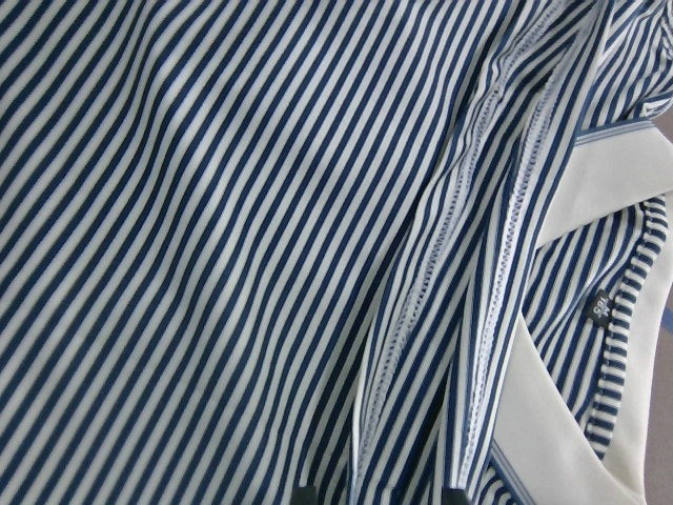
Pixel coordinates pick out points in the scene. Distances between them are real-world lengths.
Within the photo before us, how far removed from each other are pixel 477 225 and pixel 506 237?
1.3cm

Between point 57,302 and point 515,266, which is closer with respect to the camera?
point 57,302

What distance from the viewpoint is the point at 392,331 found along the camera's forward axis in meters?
0.19

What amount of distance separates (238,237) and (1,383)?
0.287ft

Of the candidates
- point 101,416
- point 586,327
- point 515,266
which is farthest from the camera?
point 586,327

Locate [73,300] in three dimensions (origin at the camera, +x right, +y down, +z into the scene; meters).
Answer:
(-0.088, 0.016, 0.162)

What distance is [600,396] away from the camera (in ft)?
0.69

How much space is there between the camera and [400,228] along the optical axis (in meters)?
0.20

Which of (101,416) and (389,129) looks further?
(389,129)

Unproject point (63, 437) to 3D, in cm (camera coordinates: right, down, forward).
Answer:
(-8.8, 6.0, 15.5)

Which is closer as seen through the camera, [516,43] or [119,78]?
[119,78]

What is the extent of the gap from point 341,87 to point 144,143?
0.08 meters

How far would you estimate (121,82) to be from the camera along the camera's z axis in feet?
0.58

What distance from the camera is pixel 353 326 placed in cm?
18.8

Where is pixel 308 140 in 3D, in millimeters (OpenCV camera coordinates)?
(-11, -43, 190)

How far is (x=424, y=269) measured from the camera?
0.637 feet

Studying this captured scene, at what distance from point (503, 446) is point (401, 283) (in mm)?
77

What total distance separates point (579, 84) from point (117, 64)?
186 millimetres

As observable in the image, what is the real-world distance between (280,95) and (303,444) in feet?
0.43

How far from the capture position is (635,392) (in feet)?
0.71

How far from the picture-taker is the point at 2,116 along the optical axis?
165 mm

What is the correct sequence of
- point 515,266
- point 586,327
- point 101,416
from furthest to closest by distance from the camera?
point 586,327 > point 515,266 > point 101,416

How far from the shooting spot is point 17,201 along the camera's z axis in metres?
0.16
